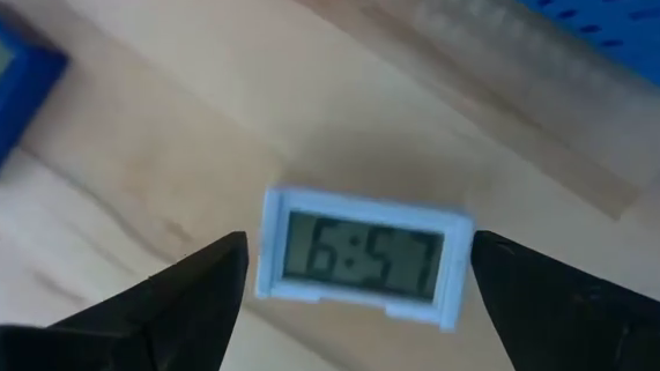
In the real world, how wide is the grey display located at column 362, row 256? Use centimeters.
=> 2.0 centimeters
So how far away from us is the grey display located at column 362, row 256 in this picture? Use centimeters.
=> 11.2 centimeters
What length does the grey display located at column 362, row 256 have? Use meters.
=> 0.045 meters
